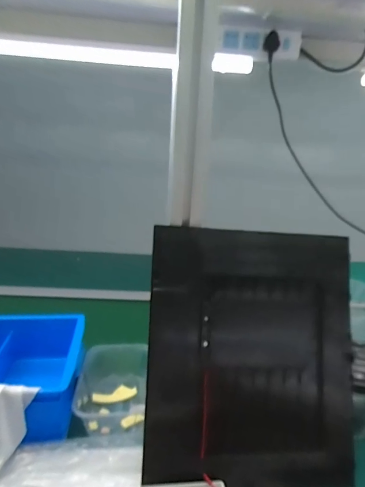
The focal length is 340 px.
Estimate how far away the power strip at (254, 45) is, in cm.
73.3
